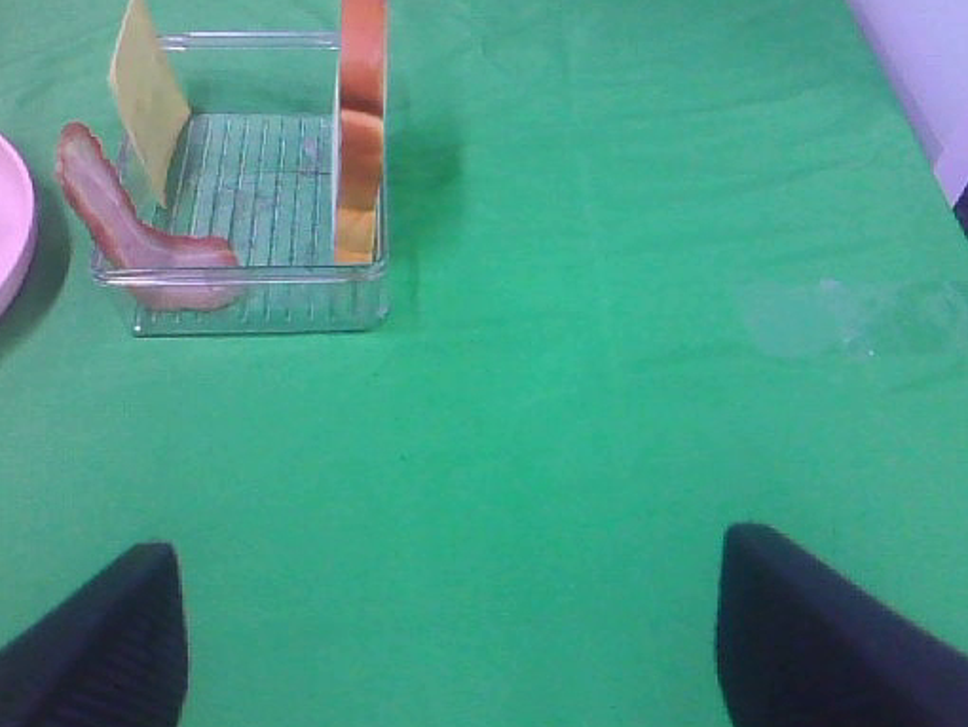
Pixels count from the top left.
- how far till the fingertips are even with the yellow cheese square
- 0.421 m.
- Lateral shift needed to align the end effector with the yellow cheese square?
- Left: 0.144 m.
